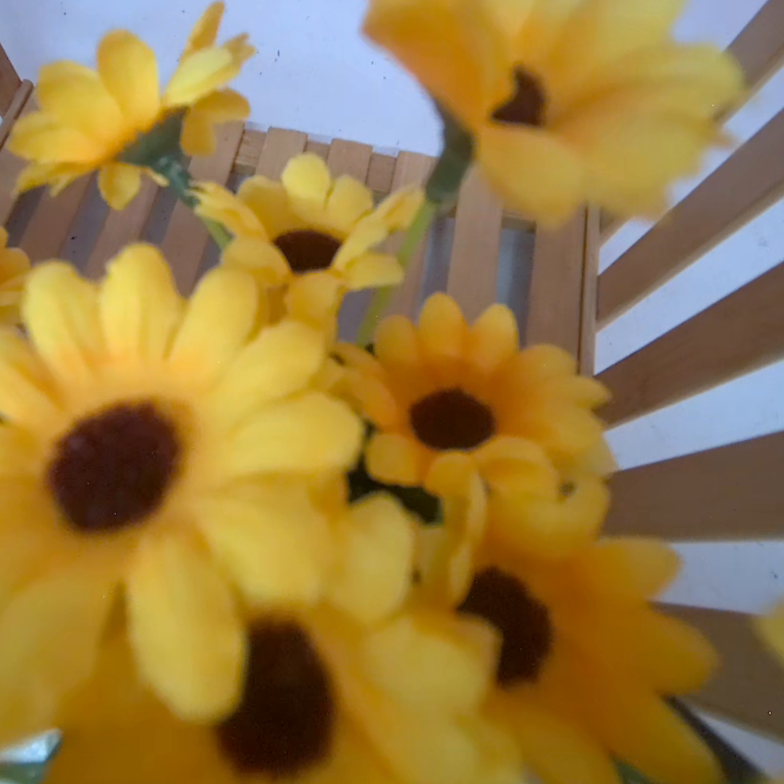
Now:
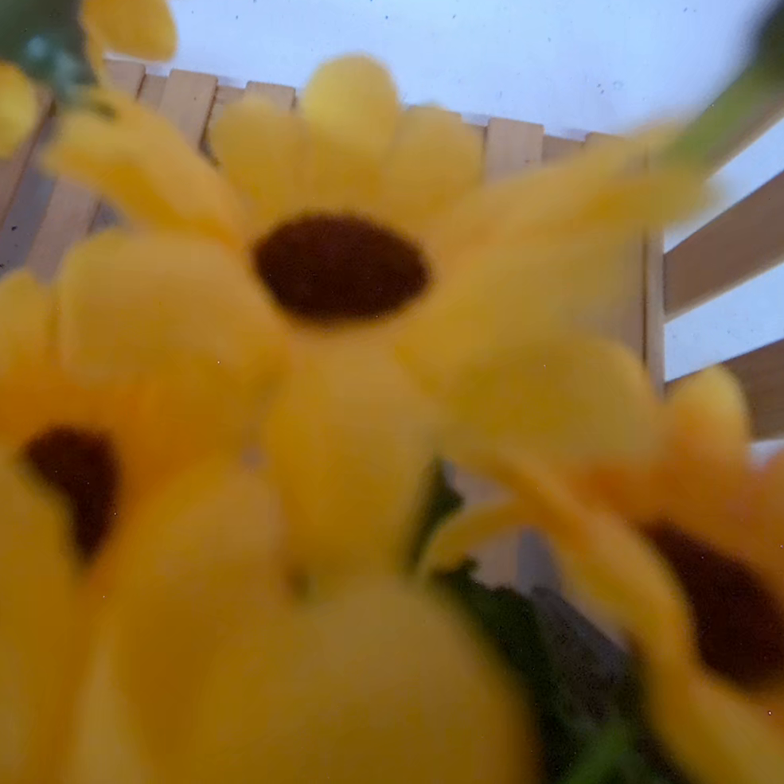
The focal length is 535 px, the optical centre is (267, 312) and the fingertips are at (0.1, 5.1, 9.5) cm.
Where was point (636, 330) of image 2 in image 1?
[572, 334]
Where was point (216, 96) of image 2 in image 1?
[243, 138]
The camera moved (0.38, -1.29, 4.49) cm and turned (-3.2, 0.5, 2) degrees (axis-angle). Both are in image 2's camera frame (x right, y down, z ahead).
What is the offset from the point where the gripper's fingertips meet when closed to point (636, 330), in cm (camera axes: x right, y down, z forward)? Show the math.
In image 1: (572, 334)
Lens distortion: small
Corrected for the turn = (572, 334) rotated by (3.2, -0.5, -2) degrees = (566, 294)
Parallax in x = 566 - 636 = -70 px
Pixels from centre = 566 - 267 = 299 px
Depth = (focal length * move right - pixels from centre * move ahead) / parallax = (535 * 0.38 - 299 * 4.49) / (-70) = (203.3 - 1342.51) / (-70) = -1139.21 / (-70) = 16.3 cm
Right of the camera = (x - centre x) * depth / focal length = (636 - 267) * 16.3 / 535 = 11.2 cm
Down from the camera = (y - centre y) * depth / focal length = (330 - 312) * 16.3 / 535 = 0.5 cm
Offset = (right, down, depth) - fingertips = (11.2, 0.5, 16.3) - (0.1, 5.1, 9.5) = (11.1, -4.6, 6.8) cm
Is that point where the fingertips would close? no
